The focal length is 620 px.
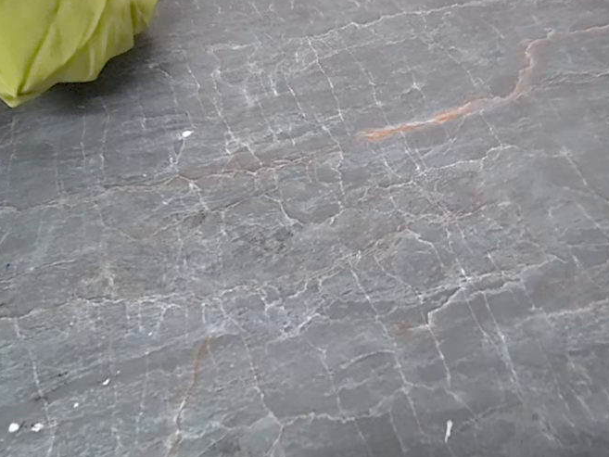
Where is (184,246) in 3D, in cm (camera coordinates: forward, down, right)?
(25.4, 0.6, -4.3)

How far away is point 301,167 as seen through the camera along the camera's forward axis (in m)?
0.272

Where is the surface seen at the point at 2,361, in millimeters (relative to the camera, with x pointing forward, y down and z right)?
(236, 42, -99)

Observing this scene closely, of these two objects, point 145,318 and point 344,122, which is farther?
point 344,122

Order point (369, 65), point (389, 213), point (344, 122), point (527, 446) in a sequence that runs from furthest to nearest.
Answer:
point (369, 65), point (344, 122), point (389, 213), point (527, 446)

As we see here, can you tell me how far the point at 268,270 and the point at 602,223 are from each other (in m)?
0.129

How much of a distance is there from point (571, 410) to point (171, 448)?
0.405 ft

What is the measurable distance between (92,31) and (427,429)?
20.5 cm

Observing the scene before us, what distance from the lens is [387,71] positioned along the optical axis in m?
0.306

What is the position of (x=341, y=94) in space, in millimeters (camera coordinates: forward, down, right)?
(300, -60, 20)

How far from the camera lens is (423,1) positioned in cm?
34.2

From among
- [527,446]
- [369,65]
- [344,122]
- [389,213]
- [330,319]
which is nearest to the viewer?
[527,446]

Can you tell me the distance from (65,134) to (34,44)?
0.051 meters

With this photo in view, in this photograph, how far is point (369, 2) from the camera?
347 millimetres

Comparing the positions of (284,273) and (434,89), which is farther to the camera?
(434,89)

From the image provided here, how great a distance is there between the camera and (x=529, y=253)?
224 millimetres

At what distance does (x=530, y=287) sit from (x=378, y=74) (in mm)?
136

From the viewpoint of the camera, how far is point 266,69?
0.321m

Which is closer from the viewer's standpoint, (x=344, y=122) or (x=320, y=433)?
(x=320, y=433)

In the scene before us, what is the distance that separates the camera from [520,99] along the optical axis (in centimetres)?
27.8

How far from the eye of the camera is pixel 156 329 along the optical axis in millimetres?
232

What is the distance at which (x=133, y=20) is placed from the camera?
310 mm

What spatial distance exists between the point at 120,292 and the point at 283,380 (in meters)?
0.073
